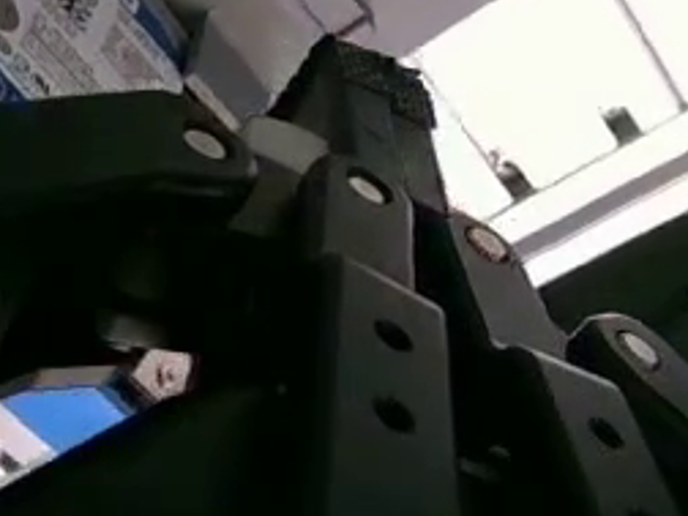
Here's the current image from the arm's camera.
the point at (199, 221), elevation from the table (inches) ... 8.8
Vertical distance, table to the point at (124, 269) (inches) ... 8.9
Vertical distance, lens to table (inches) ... 12.3
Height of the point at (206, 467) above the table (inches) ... 10.0
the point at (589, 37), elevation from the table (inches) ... 0.0
